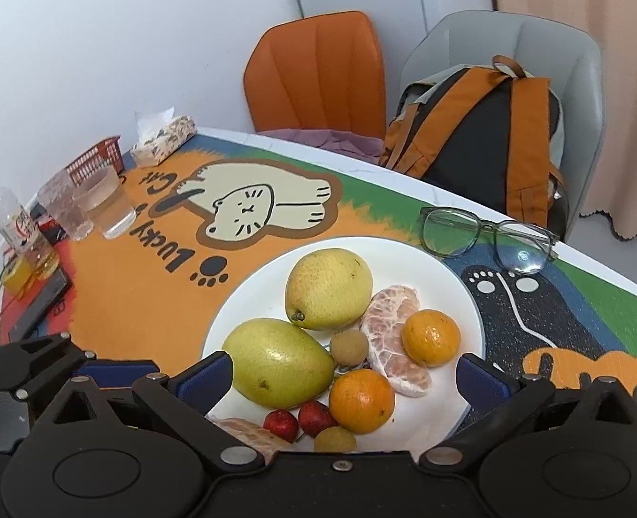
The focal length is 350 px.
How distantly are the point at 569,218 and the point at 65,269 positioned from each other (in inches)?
35.18

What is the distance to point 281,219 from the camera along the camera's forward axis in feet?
1.38

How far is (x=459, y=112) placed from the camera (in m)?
0.55

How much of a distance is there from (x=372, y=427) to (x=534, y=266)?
0.20 metres

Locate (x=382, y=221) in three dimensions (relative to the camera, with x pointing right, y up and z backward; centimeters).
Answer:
(6.8, 4.0, -37.1)

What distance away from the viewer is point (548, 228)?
0.50m

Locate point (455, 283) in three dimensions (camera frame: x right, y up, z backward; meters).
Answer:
(0.100, -0.017, -0.241)

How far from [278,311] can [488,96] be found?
52.3 cm

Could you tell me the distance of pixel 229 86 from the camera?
102.3 cm

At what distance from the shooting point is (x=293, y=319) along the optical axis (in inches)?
9.26

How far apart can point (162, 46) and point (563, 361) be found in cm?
112.3

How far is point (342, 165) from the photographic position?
1.564 feet

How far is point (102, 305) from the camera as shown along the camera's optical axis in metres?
0.40

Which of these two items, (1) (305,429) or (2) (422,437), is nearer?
(2) (422,437)

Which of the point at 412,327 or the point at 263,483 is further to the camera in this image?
the point at 412,327

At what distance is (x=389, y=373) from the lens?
0.22 m

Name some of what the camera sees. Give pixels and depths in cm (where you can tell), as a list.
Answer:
- phone (39, 305)
- tissue pack (164, 141): 67.6 cm
- red basket (93, 159): 74.4 cm
- bottle (18, 223)
- white plate (455, 284): 24.1 cm
